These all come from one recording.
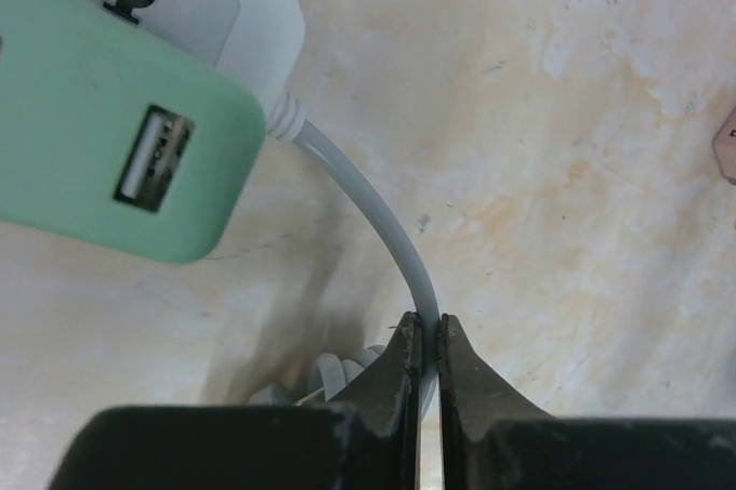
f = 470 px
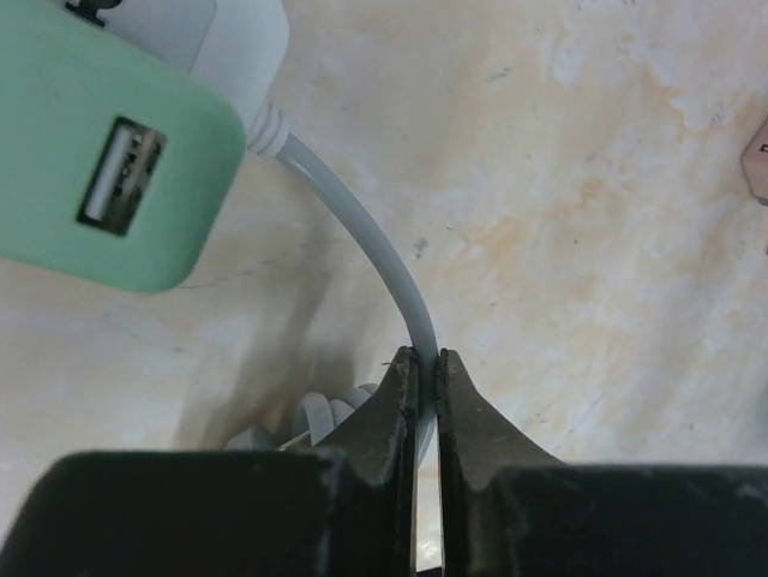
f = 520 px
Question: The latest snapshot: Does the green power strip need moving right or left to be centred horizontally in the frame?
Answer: right

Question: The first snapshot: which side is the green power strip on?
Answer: left

